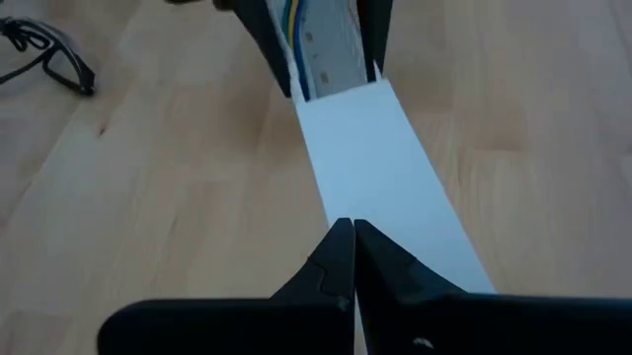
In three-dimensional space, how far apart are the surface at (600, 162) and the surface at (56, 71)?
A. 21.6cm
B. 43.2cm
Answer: B
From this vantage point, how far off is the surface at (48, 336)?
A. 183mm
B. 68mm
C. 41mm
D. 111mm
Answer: A
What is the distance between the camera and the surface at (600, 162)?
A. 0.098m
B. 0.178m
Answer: B
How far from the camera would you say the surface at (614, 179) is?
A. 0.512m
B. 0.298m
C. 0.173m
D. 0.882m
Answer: C
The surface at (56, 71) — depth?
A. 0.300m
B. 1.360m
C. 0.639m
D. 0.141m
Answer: A
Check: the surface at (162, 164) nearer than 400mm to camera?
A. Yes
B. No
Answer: A
